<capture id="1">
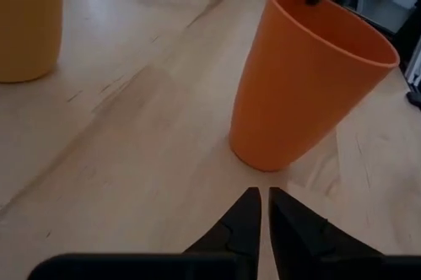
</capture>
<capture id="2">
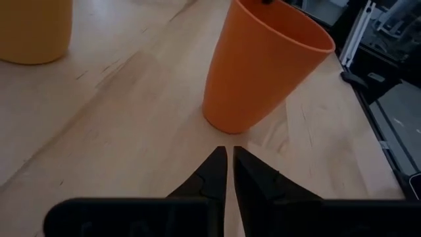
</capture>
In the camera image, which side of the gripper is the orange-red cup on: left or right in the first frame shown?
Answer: Right
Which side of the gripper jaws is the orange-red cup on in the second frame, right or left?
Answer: Right
